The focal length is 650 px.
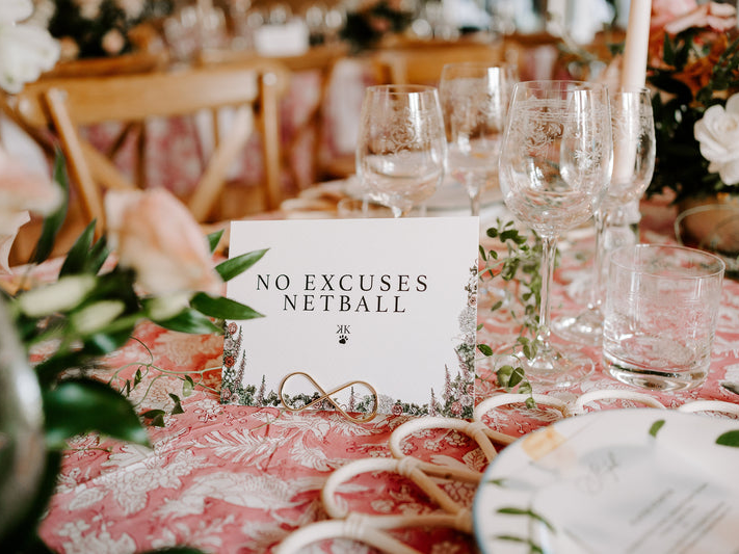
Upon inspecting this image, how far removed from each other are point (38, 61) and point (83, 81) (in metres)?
0.92

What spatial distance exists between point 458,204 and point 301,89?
1.92 metres

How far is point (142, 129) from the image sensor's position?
2.52 m

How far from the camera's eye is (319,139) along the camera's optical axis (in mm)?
2560

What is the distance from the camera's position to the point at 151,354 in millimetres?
707

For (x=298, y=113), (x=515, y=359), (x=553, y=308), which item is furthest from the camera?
(x=298, y=113)

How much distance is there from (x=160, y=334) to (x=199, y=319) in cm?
32

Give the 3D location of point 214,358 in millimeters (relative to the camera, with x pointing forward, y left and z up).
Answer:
(722, 170, -89)

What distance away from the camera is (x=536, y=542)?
376 mm

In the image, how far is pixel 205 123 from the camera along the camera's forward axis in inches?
107

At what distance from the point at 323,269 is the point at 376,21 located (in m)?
4.61

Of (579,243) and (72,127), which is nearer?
(579,243)

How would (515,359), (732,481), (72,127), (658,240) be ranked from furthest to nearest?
(72,127)
(658,240)
(515,359)
(732,481)

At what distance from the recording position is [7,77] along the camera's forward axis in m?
0.51

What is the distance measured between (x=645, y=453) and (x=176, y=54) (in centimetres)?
370

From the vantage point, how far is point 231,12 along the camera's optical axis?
5.99 metres

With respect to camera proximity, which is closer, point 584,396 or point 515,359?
point 584,396

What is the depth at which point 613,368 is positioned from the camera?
2.14ft

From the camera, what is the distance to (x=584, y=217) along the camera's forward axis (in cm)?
64

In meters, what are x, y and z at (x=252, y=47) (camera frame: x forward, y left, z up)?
(4.54, 0.81, 1.59)

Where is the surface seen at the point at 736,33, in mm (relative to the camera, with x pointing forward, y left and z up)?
(1072, -612, 406)

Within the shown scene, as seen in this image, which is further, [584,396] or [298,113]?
[298,113]

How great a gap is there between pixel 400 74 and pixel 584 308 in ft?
4.26
